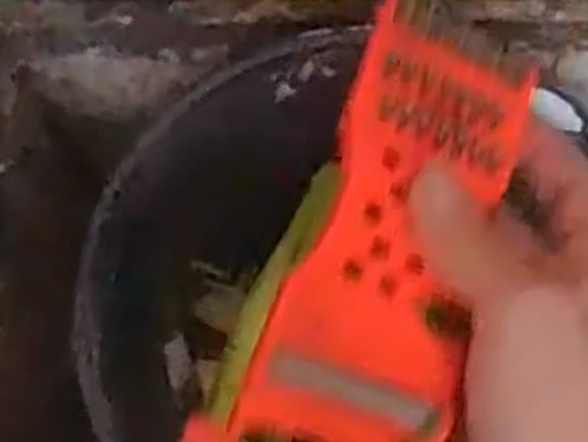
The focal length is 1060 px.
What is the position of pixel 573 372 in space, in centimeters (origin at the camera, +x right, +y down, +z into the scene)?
(6.8, 3.7, 25.6)

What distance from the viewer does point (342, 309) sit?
285 mm

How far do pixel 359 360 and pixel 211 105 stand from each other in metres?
0.187

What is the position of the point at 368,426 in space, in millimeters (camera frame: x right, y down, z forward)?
(19, 53, 278)

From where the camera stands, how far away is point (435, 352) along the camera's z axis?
29.0 cm

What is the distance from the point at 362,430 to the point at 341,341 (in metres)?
0.024

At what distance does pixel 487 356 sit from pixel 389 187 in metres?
0.063

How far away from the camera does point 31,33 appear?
45.8cm

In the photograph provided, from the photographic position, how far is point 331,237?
291 mm

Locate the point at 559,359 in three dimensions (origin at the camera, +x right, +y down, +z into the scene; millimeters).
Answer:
(65, 34, 258)

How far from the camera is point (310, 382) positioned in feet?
0.905

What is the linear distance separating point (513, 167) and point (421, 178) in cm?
4.0

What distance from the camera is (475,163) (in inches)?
12.50

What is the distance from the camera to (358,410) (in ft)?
0.912

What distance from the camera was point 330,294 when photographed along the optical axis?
0.285 meters

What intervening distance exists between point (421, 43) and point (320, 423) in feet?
0.411

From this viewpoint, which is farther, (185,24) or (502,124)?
(185,24)

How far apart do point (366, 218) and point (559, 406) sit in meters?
0.076

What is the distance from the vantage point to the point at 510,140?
0.325 metres
